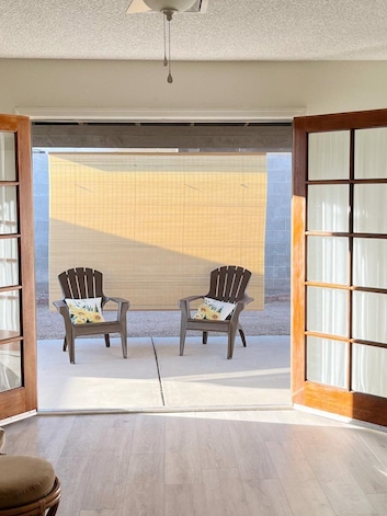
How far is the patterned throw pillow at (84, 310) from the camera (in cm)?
691.4
